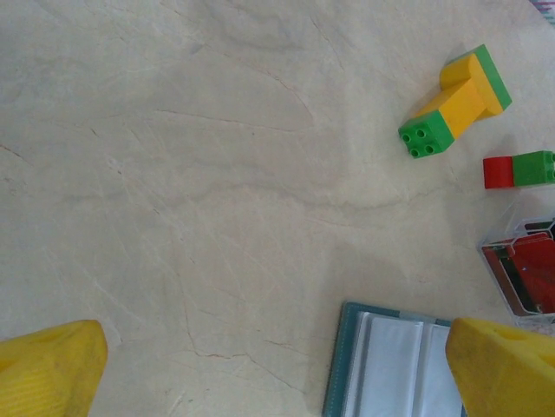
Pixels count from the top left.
### How far is the yellow-and-green block at column 455, row 100 from me, looking through this camera? Measure in cm. Roughly is fine. Format: JSON
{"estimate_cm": 30}

### Which one is deeper in the image, the spot at column 313, row 134 or the red card at column 525, row 274? Format: JSON
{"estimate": "red card at column 525, row 274"}

### Tell me how much more distant the spot at column 466, row 100 is than the spot at column 68, row 129. Measure in cm. Roughly is fine. Format: JSON
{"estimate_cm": 10}

### What distance is the spot at column 209, row 319 from the camera at? Measure in cm. Roughly is fine. Format: JSON
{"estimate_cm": 23}

### Quick one: the spot at column 404, row 231 or the spot at column 55, row 154, which is farther out from the camera? Format: JSON
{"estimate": "spot at column 404, row 231"}

### How much is the distance from the red card at column 525, row 274 to the yellow-and-green block at column 455, row 100? Measure in cm. Roughly is fine. Format: JSON
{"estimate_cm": 18}

